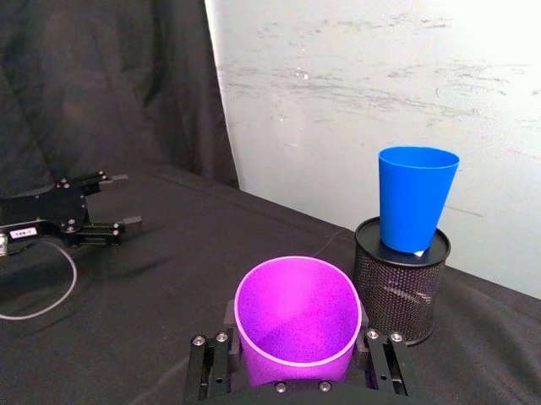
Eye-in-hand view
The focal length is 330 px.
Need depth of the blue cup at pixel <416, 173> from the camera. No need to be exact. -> 0.25 m
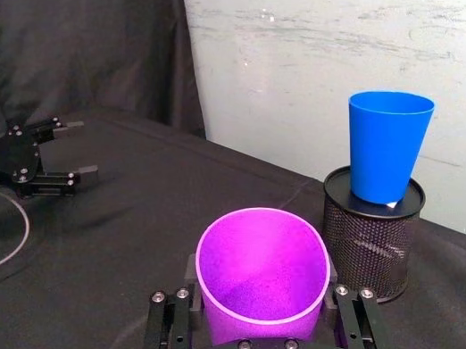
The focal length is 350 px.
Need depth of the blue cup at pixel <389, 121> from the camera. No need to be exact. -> 0.25 m
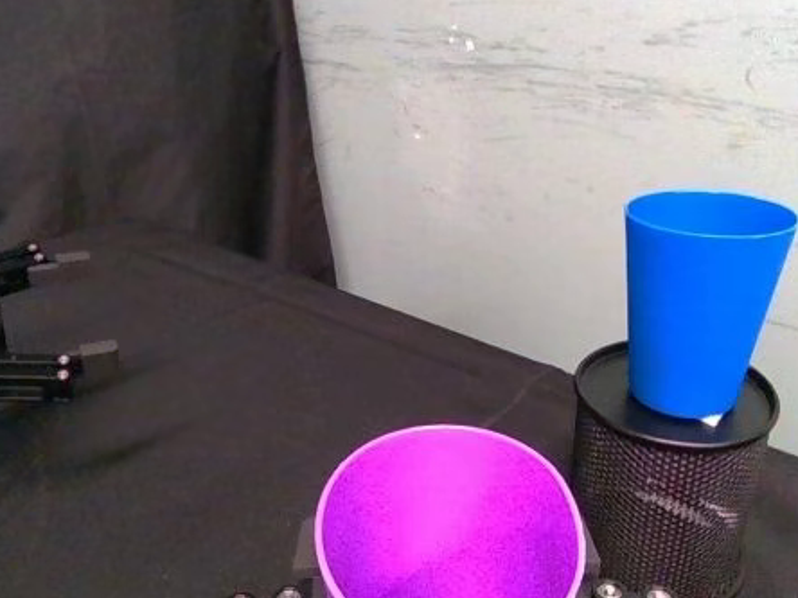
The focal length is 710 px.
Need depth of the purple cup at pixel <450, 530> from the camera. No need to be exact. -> 0.17 m
